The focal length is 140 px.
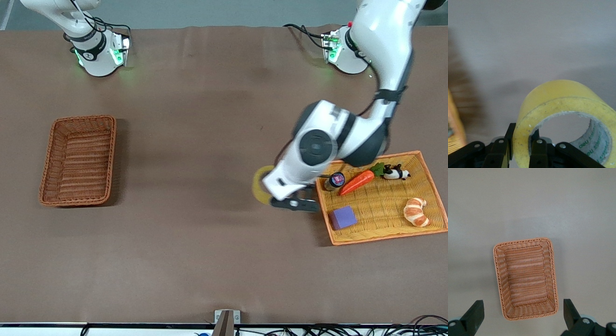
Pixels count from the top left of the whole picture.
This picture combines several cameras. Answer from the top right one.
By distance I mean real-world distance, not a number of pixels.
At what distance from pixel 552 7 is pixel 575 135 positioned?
0.28 m

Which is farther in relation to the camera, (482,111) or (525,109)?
(482,111)

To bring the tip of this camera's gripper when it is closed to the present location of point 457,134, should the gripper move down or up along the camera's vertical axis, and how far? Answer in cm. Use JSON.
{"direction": "down", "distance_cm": 3.0}

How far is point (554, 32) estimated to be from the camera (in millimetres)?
276

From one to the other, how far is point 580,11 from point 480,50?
8.59 inches

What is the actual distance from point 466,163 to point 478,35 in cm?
24.9

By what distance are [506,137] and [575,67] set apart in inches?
8.53

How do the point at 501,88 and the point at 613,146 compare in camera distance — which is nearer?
the point at 613,146

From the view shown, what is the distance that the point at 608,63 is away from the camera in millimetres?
286

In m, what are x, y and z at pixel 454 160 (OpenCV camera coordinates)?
(-0.055, 0.054, 0.094)

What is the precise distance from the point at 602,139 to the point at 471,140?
298 millimetres

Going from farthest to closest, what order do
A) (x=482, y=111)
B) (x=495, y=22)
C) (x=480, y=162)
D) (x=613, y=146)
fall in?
(x=482, y=111) > (x=495, y=22) > (x=613, y=146) > (x=480, y=162)

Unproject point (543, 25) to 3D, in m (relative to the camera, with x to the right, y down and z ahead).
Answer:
(0.023, -0.118, 0.274)

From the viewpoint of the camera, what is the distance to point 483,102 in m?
0.31

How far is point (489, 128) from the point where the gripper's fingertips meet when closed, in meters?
0.18

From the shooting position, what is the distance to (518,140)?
0.425 feet

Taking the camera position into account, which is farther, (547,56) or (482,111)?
(482,111)

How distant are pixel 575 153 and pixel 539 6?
10.41 inches

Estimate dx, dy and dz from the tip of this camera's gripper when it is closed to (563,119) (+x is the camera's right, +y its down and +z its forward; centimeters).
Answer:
(8.3, 1.7, 14.9)

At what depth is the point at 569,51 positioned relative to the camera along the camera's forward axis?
28.3cm

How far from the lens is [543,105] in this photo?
0.397 feet

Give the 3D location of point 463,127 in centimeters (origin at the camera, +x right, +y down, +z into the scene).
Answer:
(-16.1, 10.2, 31.7)

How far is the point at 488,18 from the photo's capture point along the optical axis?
0.896 feet

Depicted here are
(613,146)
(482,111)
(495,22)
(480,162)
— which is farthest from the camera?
(482,111)

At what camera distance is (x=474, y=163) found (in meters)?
0.10

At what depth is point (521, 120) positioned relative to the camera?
126 millimetres

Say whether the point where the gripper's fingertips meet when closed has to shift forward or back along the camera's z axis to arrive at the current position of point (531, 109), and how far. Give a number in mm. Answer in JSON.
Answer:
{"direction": "back", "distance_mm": 40}
